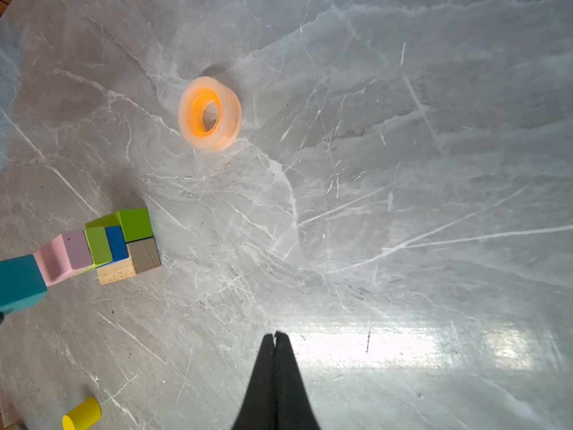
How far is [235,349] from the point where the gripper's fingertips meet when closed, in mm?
148

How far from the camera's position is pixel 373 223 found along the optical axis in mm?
164

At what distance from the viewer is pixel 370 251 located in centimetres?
16.7

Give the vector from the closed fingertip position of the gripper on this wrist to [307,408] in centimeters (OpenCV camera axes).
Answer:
(1.1, -0.2, -3.3)

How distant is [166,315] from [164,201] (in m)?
0.114

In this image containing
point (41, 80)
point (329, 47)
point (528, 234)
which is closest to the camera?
point (528, 234)

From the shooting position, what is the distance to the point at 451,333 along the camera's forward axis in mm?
154

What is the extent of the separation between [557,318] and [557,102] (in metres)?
0.104

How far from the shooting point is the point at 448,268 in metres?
0.151

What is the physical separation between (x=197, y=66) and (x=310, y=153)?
0.128 m

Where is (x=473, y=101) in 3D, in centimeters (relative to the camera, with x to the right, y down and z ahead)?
(10.4, -5.9, 13.8)

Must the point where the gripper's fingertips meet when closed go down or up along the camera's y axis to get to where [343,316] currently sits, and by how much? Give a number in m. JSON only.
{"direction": "down", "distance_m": 0.021}

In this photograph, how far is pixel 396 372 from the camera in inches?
6.66

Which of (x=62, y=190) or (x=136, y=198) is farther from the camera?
(x=62, y=190)

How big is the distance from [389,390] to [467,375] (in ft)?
0.159

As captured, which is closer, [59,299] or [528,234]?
[528,234]

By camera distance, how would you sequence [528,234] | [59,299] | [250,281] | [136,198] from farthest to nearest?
1. [59,299]
2. [136,198]
3. [250,281]
4. [528,234]

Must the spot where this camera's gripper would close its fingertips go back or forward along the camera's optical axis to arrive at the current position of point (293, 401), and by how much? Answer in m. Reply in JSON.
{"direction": "back", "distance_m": 0.032}

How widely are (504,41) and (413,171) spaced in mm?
74

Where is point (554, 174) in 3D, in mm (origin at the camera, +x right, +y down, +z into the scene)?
(136, -20, 129)

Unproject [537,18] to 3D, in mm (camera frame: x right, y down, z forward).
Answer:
(125, -92, 125)

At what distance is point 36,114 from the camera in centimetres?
31.4

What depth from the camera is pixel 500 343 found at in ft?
0.478

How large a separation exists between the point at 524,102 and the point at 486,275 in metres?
0.089

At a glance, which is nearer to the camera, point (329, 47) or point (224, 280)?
point (329, 47)

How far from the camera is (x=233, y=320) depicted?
0.218 m

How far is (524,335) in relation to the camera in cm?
14.1
